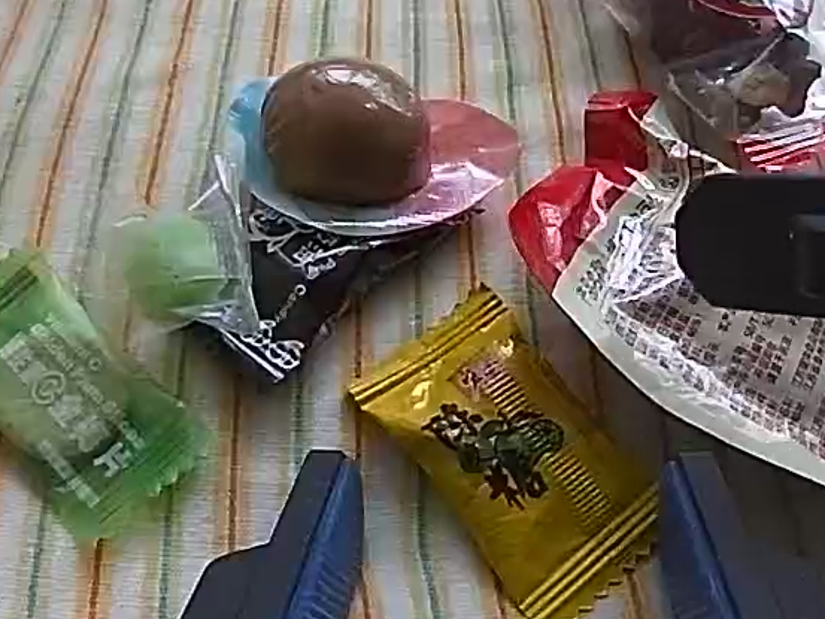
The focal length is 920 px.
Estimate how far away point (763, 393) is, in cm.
13.3
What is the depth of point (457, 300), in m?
0.15
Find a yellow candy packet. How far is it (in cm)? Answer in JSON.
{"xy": [555, 512], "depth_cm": 12.2}
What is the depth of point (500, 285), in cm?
14.9
